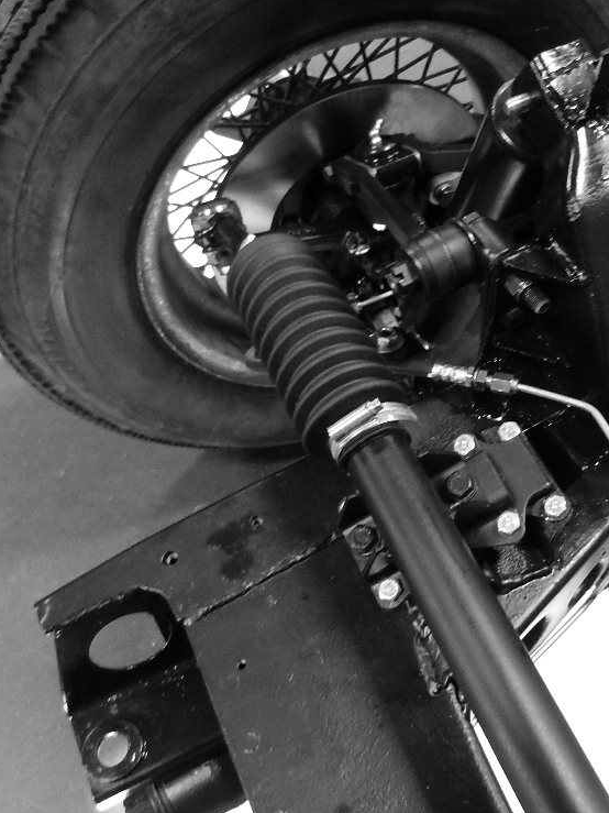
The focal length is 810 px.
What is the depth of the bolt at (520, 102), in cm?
53.0
